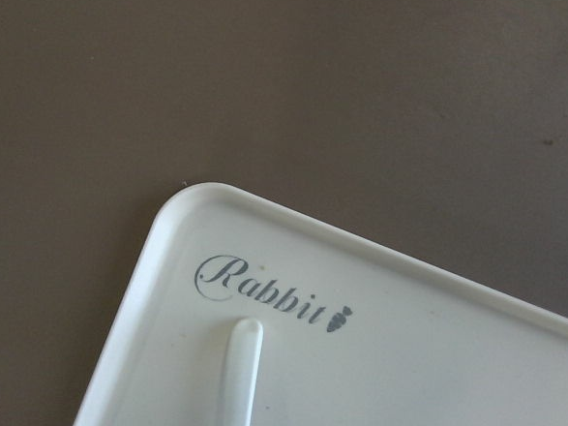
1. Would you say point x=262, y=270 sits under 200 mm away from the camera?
No
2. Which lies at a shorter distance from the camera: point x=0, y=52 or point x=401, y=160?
point x=401, y=160
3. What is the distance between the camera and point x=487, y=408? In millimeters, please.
223
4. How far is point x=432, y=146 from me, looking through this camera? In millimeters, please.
239
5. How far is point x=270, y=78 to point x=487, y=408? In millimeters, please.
208
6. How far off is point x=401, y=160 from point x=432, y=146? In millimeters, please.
18
